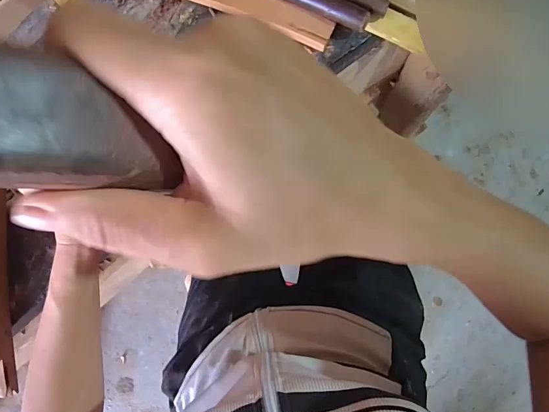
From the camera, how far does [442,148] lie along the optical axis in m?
1.186

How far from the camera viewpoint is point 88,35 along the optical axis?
94mm

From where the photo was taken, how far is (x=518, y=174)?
1180 millimetres

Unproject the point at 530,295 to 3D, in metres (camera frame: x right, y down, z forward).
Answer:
(0.141, 0.043, 0.182)

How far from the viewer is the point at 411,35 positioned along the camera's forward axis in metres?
0.503

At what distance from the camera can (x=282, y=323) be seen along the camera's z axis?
401 millimetres

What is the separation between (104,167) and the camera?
0.347 feet

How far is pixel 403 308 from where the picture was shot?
1.652 ft

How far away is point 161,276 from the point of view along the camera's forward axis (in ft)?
3.688

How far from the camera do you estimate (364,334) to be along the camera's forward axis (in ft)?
1.316
